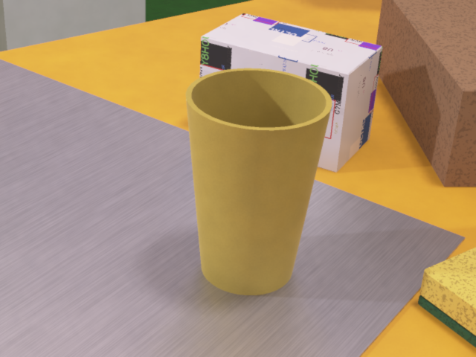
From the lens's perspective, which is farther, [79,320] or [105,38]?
[105,38]

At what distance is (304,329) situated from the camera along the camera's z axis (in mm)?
454

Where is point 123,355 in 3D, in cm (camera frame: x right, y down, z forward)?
(-5.7, 8.9, 42.9)

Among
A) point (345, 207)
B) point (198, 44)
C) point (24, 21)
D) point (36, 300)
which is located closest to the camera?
point (36, 300)

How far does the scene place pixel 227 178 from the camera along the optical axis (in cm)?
43.3

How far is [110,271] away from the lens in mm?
489

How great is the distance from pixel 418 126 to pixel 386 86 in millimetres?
95

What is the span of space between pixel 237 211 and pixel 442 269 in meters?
0.120

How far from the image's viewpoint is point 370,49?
608 millimetres

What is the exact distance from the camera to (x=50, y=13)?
2153 mm

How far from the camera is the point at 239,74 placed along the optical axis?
1.557ft

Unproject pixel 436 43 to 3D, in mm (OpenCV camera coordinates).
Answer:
(147, -100, 631)

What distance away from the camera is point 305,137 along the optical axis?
42.3cm

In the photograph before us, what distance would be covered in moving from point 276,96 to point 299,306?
0.118 metres

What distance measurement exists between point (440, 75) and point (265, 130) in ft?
0.771

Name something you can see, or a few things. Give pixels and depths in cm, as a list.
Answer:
- cup (253, 172): 42.7 cm

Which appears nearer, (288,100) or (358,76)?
(288,100)

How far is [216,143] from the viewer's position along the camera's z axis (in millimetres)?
425
